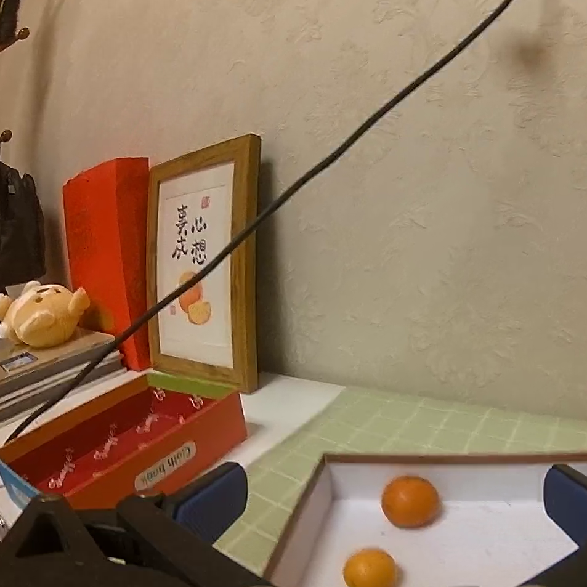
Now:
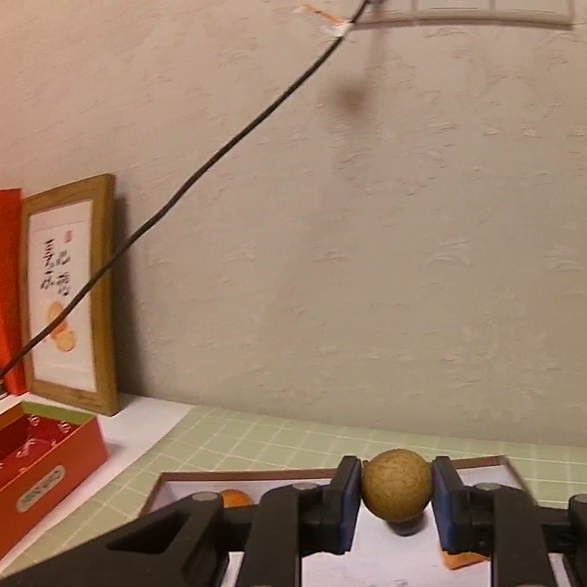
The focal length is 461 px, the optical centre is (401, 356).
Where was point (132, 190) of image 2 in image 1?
[281, 153]
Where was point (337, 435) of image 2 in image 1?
[516, 420]
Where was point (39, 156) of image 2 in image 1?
[167, 124]
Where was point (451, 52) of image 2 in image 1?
out of view
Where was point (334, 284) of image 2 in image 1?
[518, 253]
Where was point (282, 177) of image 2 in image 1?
[457, 136]
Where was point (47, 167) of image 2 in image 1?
[177, 135]
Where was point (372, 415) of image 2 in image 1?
[551, 401]
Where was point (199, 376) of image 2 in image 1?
[353, 354]
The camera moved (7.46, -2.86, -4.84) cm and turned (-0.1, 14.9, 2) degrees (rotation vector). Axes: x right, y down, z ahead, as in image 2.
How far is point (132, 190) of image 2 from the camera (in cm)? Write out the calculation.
Match in image 1: (281, 153)
Lens distortion: too large to triangulate
Estimated depth ≈ 55.2 cm
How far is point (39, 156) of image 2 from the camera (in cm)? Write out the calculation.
Match in image 1: (167, 124)
Lens distortion: too large to triangulate
Estimated depth ≈ 56.4 cm
